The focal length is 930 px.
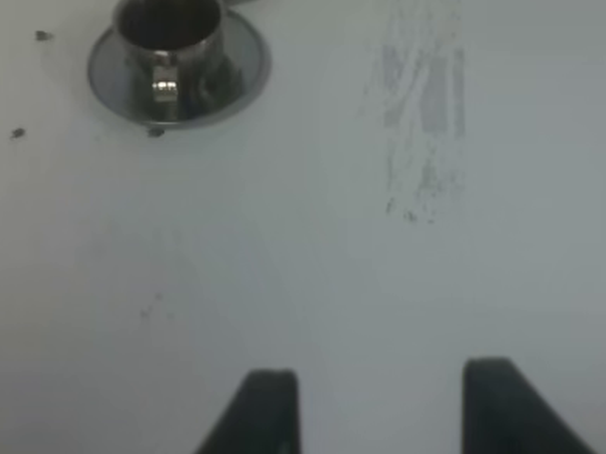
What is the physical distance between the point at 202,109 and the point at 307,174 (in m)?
0.066

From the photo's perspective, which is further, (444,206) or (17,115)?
(17,115)

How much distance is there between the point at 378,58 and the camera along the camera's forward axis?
0.512 metres

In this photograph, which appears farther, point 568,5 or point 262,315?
point 568,5

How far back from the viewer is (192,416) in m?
0.388

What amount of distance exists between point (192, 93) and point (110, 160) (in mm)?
53

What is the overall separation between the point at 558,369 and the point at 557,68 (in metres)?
0.184

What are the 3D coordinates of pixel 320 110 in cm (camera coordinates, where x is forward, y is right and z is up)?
(48.9, 0.9, 6.1)

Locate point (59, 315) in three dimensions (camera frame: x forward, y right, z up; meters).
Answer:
(0.417, -0.106, -0.038)

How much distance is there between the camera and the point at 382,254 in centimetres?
43.3

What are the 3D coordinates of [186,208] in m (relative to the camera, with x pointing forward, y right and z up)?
(0.451, -0.056, 0.009)

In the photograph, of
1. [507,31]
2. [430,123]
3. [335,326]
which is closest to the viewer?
[335,326]

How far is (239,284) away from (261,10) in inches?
7.47

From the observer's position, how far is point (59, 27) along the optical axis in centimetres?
52.9

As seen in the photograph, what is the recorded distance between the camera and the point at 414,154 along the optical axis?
1.542 ft

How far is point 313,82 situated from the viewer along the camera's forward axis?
501 mm

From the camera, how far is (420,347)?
40.5cm

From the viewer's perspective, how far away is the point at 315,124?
483 millimetres

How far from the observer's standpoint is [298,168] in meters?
0.466

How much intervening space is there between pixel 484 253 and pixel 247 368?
12.2cm

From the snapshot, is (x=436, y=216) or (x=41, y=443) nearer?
(x=41, y=443)

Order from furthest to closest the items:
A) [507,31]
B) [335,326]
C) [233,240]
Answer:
[507,31]
[233,240]
[335,326]

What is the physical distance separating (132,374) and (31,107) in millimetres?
170
